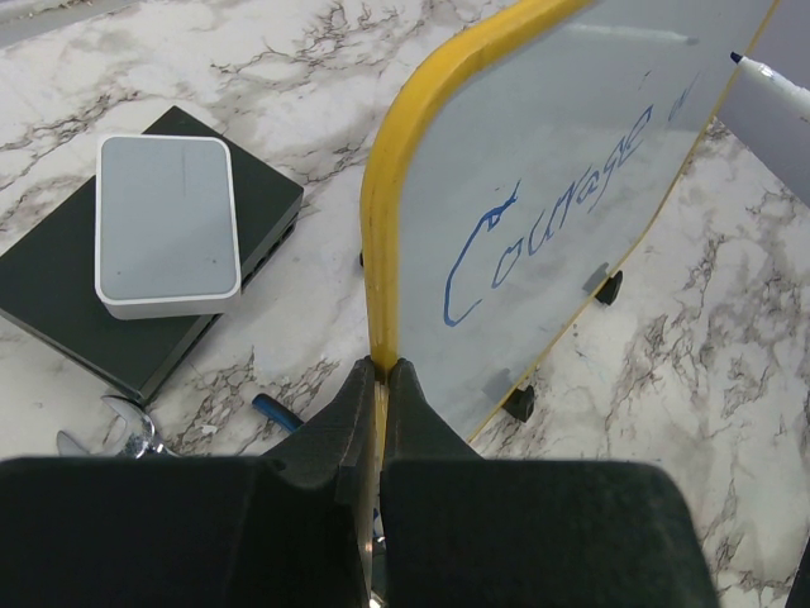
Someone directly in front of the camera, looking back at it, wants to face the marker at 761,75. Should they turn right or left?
left

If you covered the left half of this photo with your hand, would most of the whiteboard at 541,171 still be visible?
yes

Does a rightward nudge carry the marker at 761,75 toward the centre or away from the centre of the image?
away from the centre

